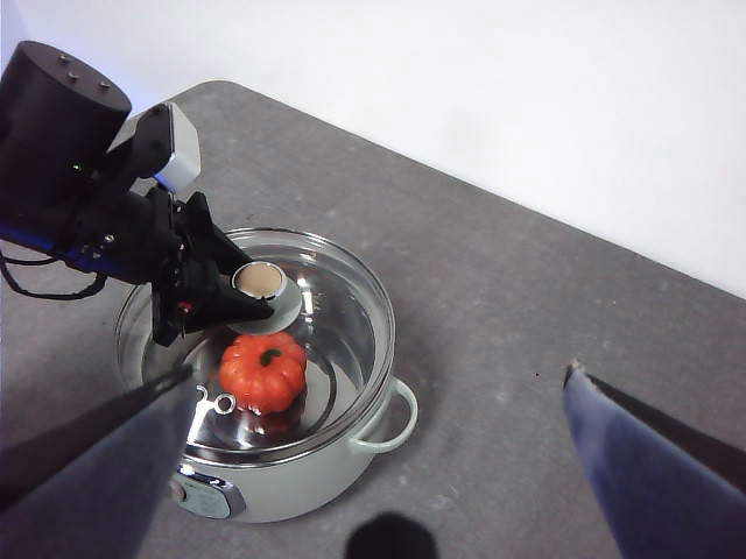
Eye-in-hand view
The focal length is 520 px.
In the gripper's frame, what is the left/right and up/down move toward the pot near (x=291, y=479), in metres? 0.070 m to the left, 0.225 m down.
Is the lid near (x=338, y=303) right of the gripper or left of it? Left.
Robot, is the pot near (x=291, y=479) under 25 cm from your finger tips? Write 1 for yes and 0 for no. 0
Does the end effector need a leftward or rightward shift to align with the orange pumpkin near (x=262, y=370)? Left.
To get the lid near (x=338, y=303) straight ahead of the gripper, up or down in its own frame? Down.
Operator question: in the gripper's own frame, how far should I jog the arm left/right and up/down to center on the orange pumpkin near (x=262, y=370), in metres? 0.107 m to the left, 0.177 m down.
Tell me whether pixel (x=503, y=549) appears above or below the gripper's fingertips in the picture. Below.
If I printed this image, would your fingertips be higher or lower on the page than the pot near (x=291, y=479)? Higher.
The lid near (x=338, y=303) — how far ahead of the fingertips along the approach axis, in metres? Roughly 0.379 m.
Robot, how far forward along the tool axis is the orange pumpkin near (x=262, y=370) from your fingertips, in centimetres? Roughly 29.5 cm.
